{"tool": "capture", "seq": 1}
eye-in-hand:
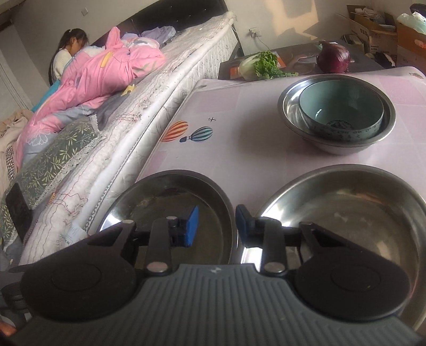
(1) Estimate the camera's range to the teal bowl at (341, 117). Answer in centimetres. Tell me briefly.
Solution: Roughly 24.0 cm from the viewpoint.
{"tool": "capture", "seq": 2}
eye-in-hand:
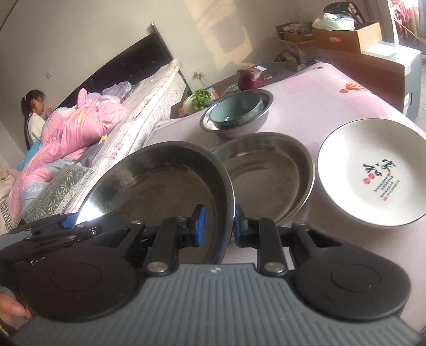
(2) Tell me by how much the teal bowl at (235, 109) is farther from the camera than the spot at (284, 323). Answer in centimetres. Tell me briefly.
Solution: Roughly 40.6 cm.
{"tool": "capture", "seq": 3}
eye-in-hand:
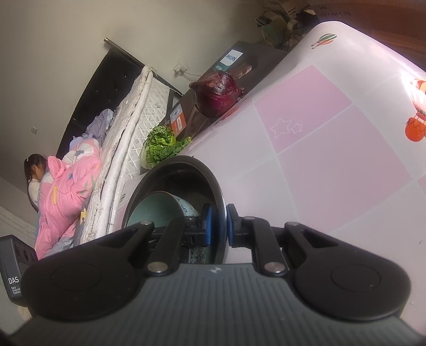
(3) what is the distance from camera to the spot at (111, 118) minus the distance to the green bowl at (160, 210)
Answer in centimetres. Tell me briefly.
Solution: Roughly 127.3 cm.
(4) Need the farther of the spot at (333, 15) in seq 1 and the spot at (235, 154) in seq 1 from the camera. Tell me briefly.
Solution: Looks like the spot at (333, 15) in seq 1.
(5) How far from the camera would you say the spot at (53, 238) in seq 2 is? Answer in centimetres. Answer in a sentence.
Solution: The spot at (53, 238) in seq 2 sits about 11.4 cm away.
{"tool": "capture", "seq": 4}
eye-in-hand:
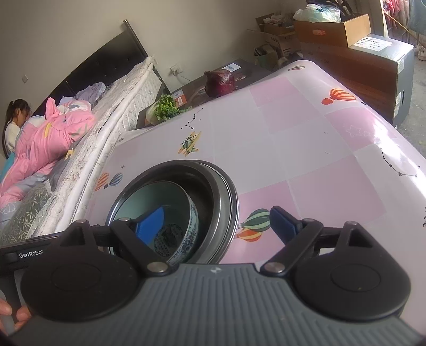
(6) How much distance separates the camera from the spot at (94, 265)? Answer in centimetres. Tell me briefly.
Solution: 4.9 cm or so.
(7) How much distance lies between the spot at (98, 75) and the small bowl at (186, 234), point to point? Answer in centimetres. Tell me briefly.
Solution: Roughly 200.7 cm.
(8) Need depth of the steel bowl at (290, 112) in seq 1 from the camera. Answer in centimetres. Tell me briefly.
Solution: Maybe 24.7 cm.
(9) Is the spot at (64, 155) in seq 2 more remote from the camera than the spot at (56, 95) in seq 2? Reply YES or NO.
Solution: NO.
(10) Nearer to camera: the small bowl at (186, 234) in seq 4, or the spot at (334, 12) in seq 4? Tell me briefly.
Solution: Going with the small bowl at (186, 234) in seq 4.
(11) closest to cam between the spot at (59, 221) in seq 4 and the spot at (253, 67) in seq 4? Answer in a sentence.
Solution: The spot at (59, 221) in seq 4 is closer.
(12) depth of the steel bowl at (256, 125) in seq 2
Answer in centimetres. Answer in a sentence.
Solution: The camera is 37.8 cm from the steel bowl at (256, 125) in seq 2.
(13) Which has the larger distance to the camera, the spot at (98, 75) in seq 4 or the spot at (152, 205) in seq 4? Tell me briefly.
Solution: The spot at (98, 75) in seq 4, by depth.
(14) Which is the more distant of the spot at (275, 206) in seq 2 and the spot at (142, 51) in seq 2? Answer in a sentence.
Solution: The spot at (142, 51) in seq 2, it's more distant.
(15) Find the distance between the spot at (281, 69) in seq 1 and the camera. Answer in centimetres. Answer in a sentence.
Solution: The spot at (281, 69) in seq 1 sits about 54.9 cm away.
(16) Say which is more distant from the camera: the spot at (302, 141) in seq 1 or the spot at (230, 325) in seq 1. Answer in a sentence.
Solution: The farther one is the spot at (302, 141) in seq 1.
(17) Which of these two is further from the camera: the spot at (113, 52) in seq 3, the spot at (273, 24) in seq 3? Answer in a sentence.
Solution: I think the spot at (113, 52) in seq 3.
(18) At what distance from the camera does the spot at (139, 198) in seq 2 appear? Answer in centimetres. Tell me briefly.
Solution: Approximately 20.5 cm.
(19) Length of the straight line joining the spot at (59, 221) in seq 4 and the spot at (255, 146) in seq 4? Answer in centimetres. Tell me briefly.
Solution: Around 51.4 cm, point to point.
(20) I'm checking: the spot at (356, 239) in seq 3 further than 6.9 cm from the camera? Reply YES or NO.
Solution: YES.
